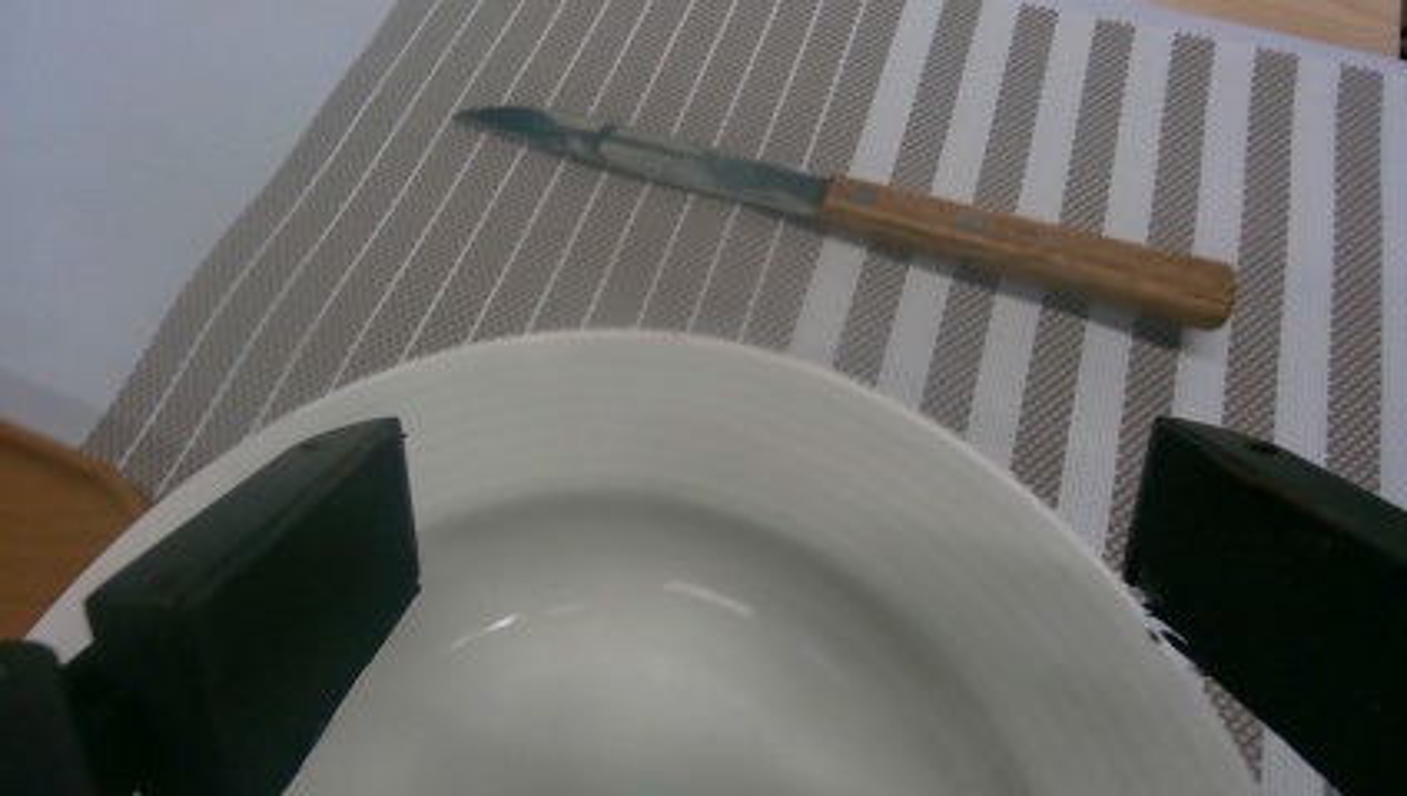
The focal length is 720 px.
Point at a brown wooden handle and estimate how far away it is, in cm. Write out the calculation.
Position in the image: (1169, 286)
Endpoints: (820, 205), (1231, 300)
Size in pixels = √((1231 - 820)² + (300 - 205)²) = 422 px
Physical size ≈ 9.5 cm
Depth = focal length × physical size / size in pixels = 720 × 9.5 / 422 = 16.2 cm
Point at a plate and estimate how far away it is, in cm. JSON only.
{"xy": [758, 601], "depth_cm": 13.8}
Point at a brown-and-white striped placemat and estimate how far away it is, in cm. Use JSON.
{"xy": [426, 240], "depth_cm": 19.2}
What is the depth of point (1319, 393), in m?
0.17
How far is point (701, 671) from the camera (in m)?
0.14
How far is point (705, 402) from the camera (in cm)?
13.5
